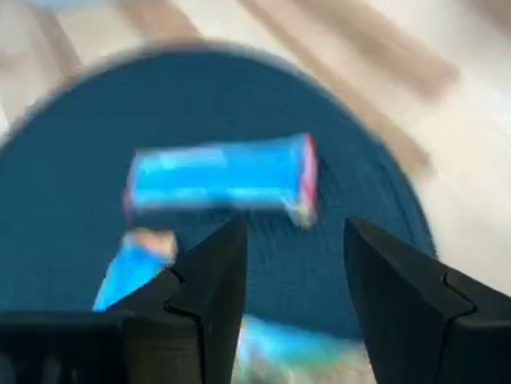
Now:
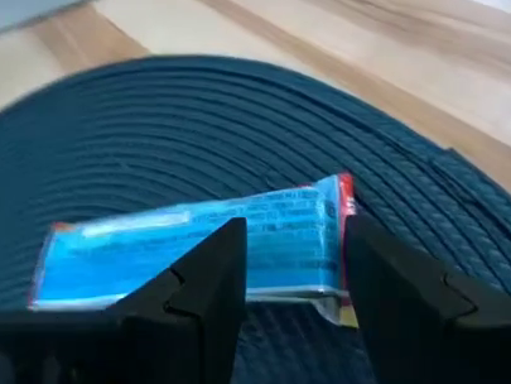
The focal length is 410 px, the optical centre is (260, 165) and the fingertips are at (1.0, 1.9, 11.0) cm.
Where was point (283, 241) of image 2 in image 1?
[270, 174]
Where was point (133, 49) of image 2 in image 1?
[192, 32]
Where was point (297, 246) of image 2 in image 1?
[278, 176]
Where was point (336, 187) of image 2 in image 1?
[303, 141]
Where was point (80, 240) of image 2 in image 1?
[159, 164]
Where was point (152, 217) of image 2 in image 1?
[201, 152]
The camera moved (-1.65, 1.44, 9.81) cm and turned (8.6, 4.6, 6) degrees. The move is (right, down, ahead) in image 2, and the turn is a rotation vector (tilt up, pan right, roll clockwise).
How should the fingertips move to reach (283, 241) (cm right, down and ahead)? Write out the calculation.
In image 1: (270, 174)
Lens distortion: small
With the camera's turn undone = (270, 174) rotated by (-8.6, -4.6, -6) degrees = (241, 237)
Disparity in x = 241 - 283 = -42 px
Pixels from centre = 241 - 260 = -19 px
Depth = (focal length * move right - pixels from centre * move ahead) / disparity = (410 * (-1.65) - (-19) * 9.81) / (-42) = (-676.5 - (-186.39)) / (-42) = -490.11 / (-42) = 11.7 cm
Right of the camera = (x - centre x) * depth / focal length = (283 - 260) * 11.7 / 410 = 0.7 cm
Down from the camera = (y - centre y) * depth / focal length = (241 - 165) * 11.7 / 410 = 2.2 cm
Offset = (right, down, depth) - fingertips = (0.7, 2.2, 11.7) - (1.0, 1.9, 11.0) = (-0.3, 0.3, 0.7) cm
If I closed now, would that point be between the fingertips? maybe
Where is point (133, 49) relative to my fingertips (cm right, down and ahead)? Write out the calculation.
In image 1: (192, 32)
Lens distortion: small
With the camera's turn undone = (192, 32) rotated by (-8.6, -4.6, -6) degrees = (150, 105)
Disparity in y = 105 - 49 = 56 px
Pixels from centre = 105 - 165 = -60 px
Depth = (focal length * move down - pixels from centre * move ahead) / disparity = (410 * 1.44 - (-60) * 9.81) / 56 = (590.4 - (-588.6)) / 56 = 1179 / 56 = 21.1 cm
Right of the camera = (x - centre x) * depth / focal length = (133 - 260) * 21.1 / 410 = -6.5 cm
Down from the camera = (y - centre y) * depth / focal length = (49 - 165) * 21.1 / 410 = -6.0 cm
Offset = (right, down, depth) - fingertips = (-6.5, -6.0, 21.1) - (1.0, 1.9, 11.0) = (-7.5, -7.9, 10.1) cm
If I closed now, would that point be between the fingertips? no
